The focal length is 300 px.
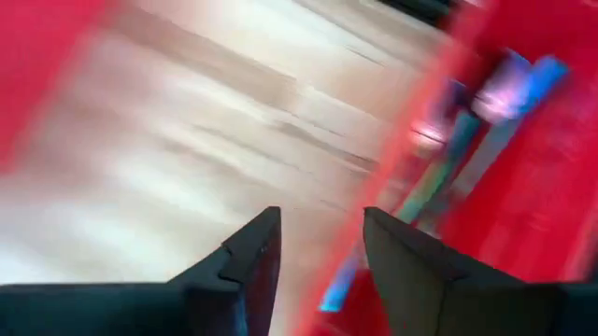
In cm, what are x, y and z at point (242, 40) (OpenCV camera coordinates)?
(-4.7, -11.0, 25.8)

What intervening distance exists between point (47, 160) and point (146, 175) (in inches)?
3.13

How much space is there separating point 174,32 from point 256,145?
0.121m

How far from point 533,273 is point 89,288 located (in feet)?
0.633

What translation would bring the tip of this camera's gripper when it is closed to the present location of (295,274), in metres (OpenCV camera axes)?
(-0.012, 0.063, 0.126)

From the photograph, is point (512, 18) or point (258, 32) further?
point (258, 32)

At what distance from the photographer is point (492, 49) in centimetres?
22.9

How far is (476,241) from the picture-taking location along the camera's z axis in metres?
0.198

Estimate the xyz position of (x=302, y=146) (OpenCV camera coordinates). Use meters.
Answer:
(0.004, -0.019, 0.248)

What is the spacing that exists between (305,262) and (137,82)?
201mm

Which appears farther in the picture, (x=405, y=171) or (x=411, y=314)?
(x=405, y=171)

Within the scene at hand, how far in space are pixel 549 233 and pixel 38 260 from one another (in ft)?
1.119

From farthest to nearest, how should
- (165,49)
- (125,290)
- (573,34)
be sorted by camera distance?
(165,49) > (573,34) > (125,290)

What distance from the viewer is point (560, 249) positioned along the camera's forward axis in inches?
5.97

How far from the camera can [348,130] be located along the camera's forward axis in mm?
252

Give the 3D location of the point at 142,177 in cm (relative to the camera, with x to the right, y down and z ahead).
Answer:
(-12.3, 0.7, 24.0)

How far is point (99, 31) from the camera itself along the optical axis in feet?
0.829

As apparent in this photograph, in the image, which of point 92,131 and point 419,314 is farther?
point 92,131

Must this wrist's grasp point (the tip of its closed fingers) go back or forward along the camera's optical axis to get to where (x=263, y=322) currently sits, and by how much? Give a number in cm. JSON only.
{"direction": "back", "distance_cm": 3.1}

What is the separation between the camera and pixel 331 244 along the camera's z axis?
240mm

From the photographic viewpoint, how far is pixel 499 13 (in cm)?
20.8

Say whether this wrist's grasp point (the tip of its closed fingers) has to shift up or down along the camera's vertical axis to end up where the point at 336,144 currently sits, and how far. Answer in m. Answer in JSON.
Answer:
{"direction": "up", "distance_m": 0.039}

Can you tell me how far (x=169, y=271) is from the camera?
232mm

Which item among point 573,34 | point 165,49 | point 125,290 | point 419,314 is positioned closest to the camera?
point 125,290

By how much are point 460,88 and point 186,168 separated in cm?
22.3

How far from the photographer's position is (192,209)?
23.8 cm

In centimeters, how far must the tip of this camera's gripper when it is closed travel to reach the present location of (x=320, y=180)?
13.7
